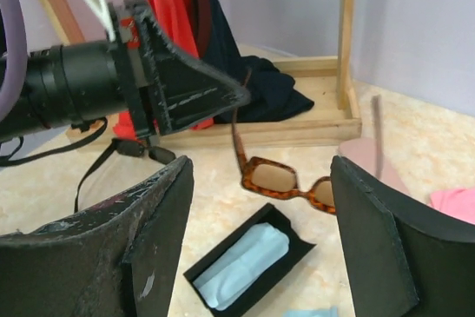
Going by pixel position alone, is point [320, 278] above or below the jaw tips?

Below

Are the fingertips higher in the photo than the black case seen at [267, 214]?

Yes

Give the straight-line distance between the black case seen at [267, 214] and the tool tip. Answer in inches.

Around 15.3 in

